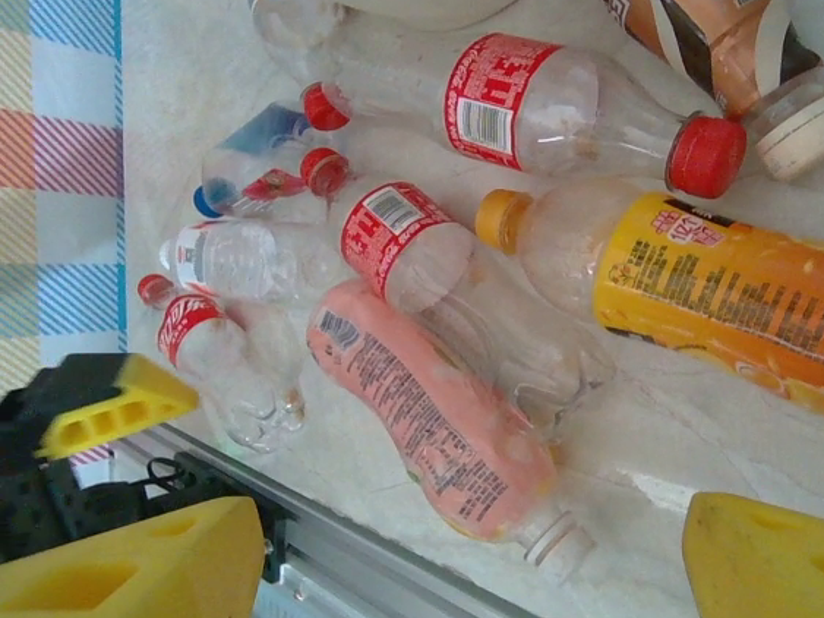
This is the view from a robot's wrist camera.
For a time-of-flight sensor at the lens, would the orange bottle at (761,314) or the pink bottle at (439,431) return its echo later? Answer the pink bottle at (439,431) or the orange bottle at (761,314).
the pink bottle
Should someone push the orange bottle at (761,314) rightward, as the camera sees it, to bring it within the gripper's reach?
no
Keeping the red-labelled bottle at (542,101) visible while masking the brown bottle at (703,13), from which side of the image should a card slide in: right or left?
right
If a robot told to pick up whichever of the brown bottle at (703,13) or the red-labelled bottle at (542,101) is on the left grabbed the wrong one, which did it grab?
the brown bottle
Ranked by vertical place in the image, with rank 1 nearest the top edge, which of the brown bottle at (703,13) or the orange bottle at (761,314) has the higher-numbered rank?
the orange bottle
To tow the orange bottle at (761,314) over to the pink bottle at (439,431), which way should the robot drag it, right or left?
left
